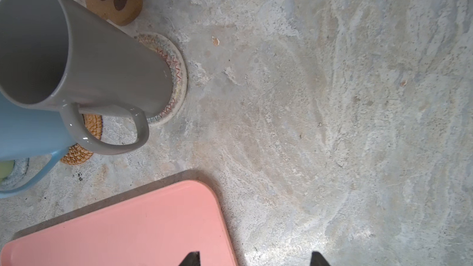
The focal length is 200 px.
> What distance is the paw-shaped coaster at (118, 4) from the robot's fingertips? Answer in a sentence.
Distance from the claw tips to the paw-shaped coaster at (118, 4) is estimated at 317 mm.
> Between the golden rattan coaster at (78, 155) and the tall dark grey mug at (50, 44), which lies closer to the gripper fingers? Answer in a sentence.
If you compare the golden rattan coaster at (78, 155) and the tall dark grey mug at (50, 44), the one nearest the gripper jaws is the tall dark grey mug.
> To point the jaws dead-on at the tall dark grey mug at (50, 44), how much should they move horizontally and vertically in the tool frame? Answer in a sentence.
The in-plane displacement from the gripper axis to the tall dark grey mug at (50, 44) amounts to 170 mm to the left and 86 mm up.
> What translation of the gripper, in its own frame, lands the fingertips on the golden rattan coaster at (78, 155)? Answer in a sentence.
The hand-frame displacement from the fingertips to the golden rattan coaster at (78, 155) is 238 mm to the left, 45 mm down and 191 mm forward.
